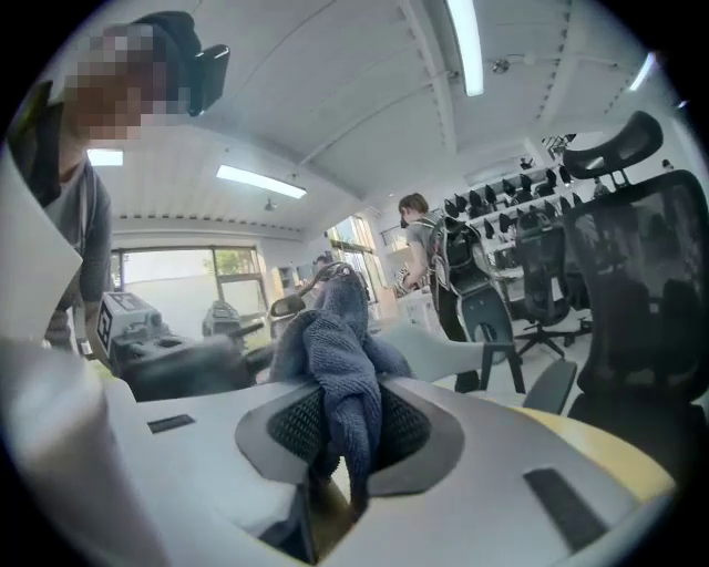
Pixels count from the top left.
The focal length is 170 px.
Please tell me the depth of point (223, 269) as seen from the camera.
2.72m or so.

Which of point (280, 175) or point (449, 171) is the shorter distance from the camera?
I'd say point (280, 175).

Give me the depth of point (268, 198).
Approximately 2.42m.

